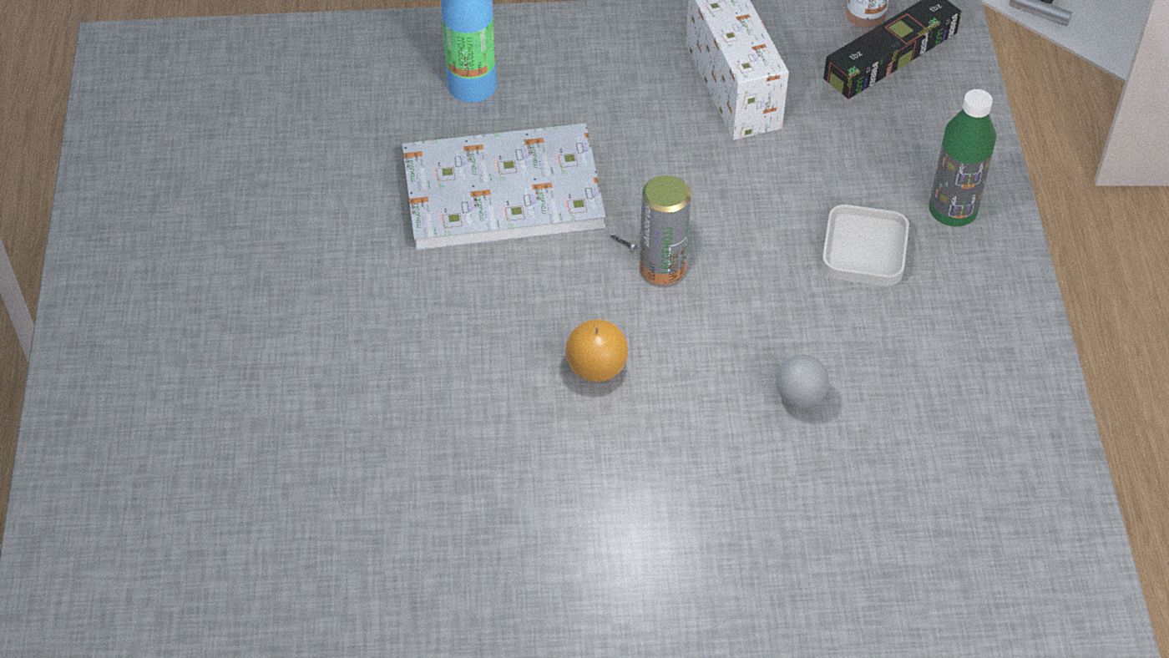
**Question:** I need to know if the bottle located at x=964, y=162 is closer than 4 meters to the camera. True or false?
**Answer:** True

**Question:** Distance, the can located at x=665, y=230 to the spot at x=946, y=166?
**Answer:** 0.3 meters

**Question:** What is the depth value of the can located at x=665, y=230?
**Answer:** 2.0 meters

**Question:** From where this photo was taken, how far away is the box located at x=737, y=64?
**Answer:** 2.2 meters

